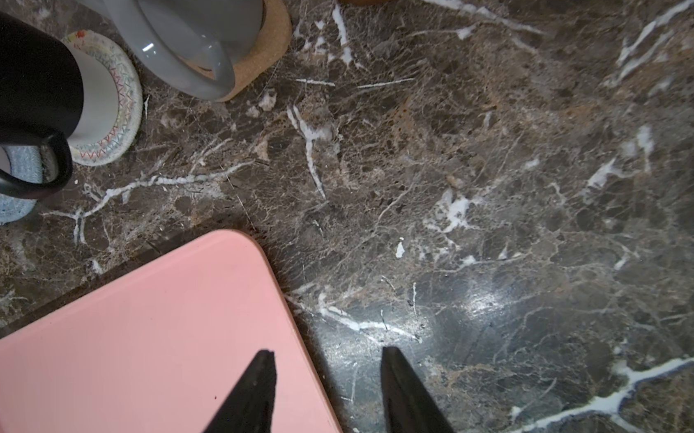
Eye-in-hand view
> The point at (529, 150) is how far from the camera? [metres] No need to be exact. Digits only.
0.19
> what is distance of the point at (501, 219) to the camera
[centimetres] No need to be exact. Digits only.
20
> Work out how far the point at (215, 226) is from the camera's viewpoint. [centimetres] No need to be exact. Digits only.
23
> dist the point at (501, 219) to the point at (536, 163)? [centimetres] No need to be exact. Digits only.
4
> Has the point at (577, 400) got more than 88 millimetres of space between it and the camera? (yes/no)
yes
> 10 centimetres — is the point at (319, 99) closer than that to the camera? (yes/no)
no
